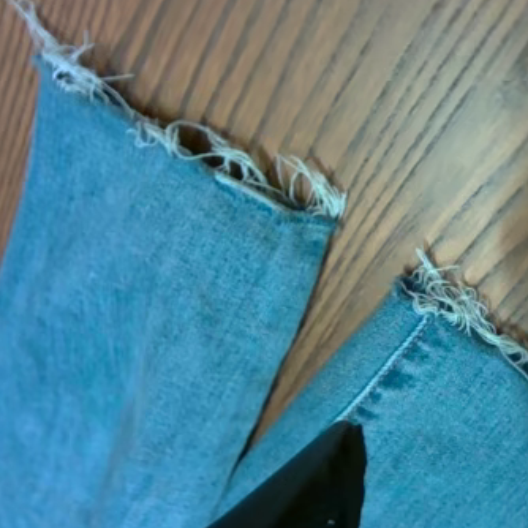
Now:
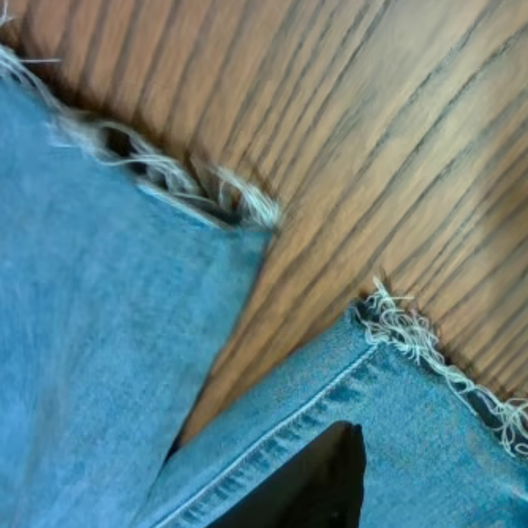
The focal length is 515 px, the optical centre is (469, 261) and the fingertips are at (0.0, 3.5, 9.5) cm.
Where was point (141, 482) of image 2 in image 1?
[207, 500]
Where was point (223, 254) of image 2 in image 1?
[287, 239]
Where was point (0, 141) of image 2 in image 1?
[85, 162]
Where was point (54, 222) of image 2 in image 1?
[134, 224]
